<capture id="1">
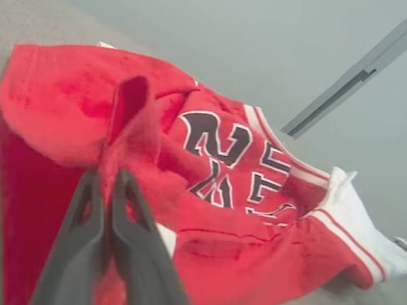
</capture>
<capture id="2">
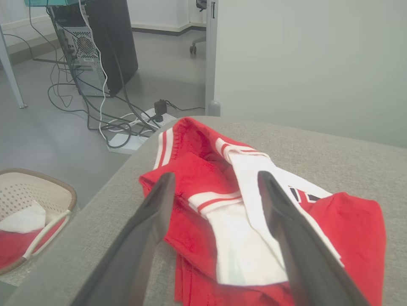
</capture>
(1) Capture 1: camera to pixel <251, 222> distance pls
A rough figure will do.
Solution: About 26 cm
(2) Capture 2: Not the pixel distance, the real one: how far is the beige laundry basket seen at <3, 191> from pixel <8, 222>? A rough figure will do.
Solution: About 9 cm
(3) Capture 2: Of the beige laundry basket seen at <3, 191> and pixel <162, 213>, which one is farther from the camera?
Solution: The beige laundry basket seen at <3, 191>
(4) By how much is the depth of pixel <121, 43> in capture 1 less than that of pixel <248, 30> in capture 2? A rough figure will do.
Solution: 10 cm
